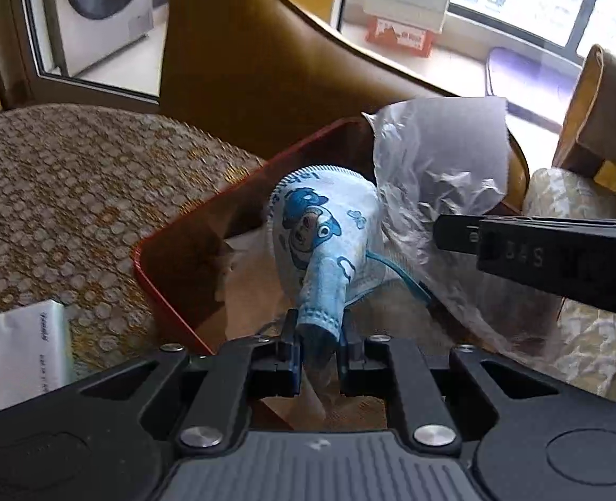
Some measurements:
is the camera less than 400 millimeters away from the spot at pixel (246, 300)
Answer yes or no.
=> yes
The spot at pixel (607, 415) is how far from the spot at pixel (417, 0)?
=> 2018 millimeters
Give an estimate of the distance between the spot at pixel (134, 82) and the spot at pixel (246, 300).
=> 1534 millimeters
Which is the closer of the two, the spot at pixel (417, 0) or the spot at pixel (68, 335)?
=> the spot at pixel (68, 335)
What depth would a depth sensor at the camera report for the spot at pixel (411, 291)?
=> 176 millimeters
